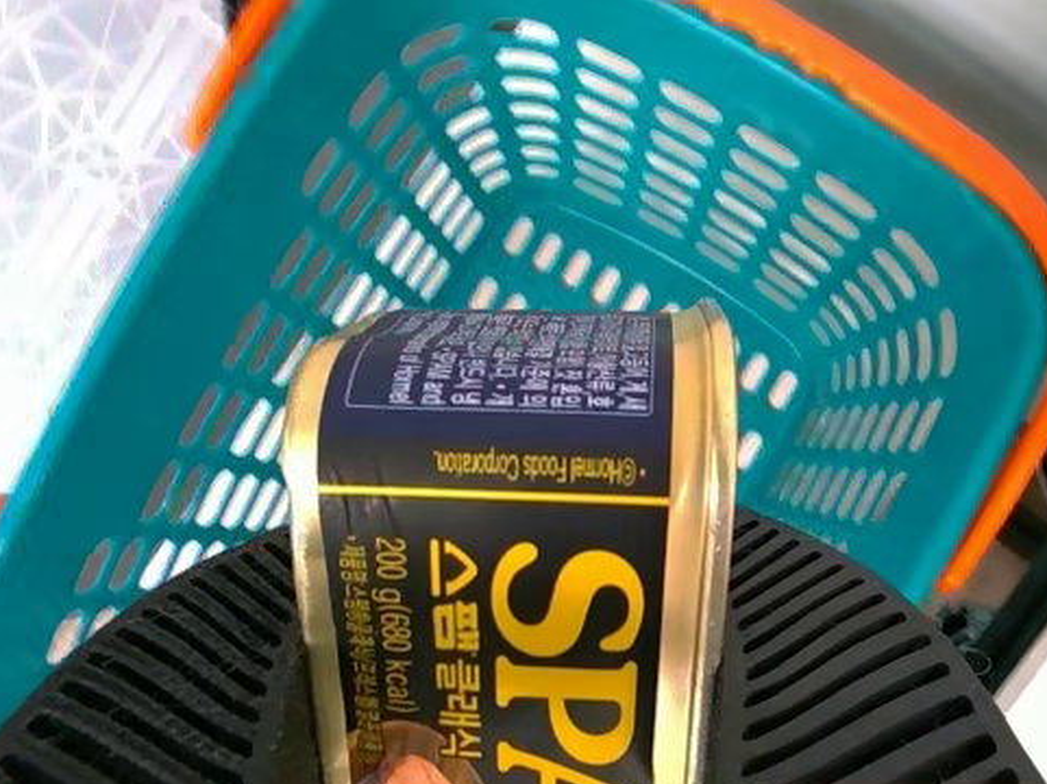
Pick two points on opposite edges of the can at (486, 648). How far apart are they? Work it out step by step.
Physical span ≈ 4.7 cm
Endpoints: (310, 648), (719, 648)
Span in pixels = 719 - 310 = 409 px
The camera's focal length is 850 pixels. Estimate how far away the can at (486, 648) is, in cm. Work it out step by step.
Depth = focal length × physical span / span in pixels = 850 × 4.7 / 409 = 9.8 cm
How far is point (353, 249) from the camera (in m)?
0.360
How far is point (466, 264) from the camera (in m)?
0.447
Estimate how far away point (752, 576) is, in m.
0.110
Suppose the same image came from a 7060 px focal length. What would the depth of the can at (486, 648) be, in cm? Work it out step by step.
Depth = focal length × physical span / span in pixels = 7060 × 4.7 / 409 = 81.1 cm
